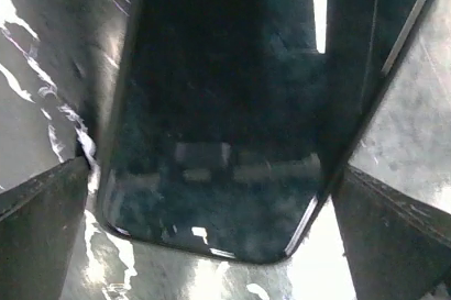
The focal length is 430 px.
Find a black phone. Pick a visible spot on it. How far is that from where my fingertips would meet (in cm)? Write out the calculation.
Where the fingertips would meet: at (208, 171), depth: about 14.9 cm
Black phone: at (274, 18), depth: about 12.2 cm
Ahead = object depth - fingertip depth = 12.2 - 14.9 = -2.7 cm
Right of the fingertips: about 1.9 cm
Down from the fingertips: about -4.7 cm
Distance = sqrt(ahead^2 + right^2 + down^2) = sqrt((-2.7)^2 + 1.9^2 + (-4.7)^2) = 5.7 cm
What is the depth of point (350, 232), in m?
0.129
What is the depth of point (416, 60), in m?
0.129
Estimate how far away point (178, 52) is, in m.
0.128
